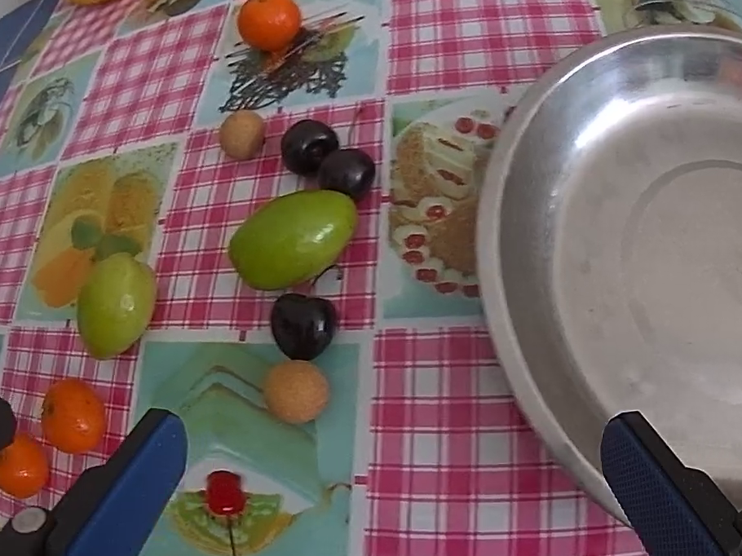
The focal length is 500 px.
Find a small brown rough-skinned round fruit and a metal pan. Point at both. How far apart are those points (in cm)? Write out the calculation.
Small brown rough-skinned round fruit: at (296, 389), depth ~ 18.4 cm
Metal pan: at (708, 245), depth ~ 18.7 cm
Difference in the image plane ~ 18.3 cm
Depth difference = 18.7 - 18.4 = 0.3 cm
Straight-line distance = sqrt(difference in the image plane**2 + depth difference**2) = sqrt(18.3**2 + 0.3**2) = 18.3 cm
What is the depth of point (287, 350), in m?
0.197
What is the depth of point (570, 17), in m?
0.254
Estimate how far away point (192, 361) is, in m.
0.220
